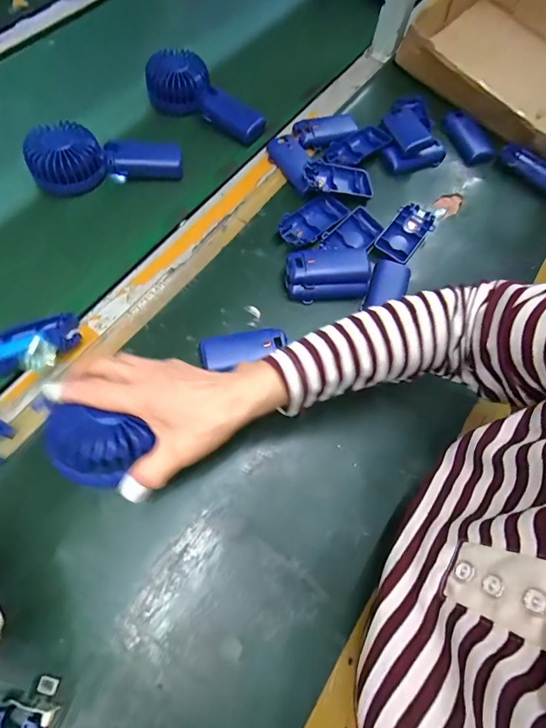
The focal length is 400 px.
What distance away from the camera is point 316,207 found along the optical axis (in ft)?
1.675

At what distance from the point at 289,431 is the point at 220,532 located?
4.41 inches

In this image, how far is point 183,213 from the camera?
1.879 feet

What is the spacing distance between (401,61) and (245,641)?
89.7cm

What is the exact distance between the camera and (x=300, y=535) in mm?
364

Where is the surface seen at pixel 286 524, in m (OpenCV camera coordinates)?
(0.012, 0.146, 0.366)

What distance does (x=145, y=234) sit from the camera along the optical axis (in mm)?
578

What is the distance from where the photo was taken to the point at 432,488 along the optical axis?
30.5 centimetres

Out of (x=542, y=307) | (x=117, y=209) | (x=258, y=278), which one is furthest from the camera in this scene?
(x=117, y=209)

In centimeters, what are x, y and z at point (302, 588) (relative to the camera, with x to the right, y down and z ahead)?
(2.6, 19.5, 34.8)

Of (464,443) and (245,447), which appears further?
(245,447)

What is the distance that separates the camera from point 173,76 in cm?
56.0

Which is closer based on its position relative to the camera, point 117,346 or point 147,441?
point 147,441

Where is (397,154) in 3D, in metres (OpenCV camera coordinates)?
(0.174, -0.293, 0.561)

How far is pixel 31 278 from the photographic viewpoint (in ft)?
1.798

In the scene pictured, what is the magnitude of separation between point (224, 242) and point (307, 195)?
0.128 meters

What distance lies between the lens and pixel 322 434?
1.312 ft

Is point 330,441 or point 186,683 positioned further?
point 330,441

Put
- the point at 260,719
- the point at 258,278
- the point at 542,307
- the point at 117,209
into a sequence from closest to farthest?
1. the point at 542,307
2. the point at 260,719
3. the point at 258,278
4. the point at 117,209

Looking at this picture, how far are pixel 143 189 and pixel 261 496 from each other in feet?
1.413

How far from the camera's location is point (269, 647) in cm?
33.1

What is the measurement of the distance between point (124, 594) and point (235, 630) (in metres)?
0.099

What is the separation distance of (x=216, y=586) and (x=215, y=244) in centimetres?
36.2
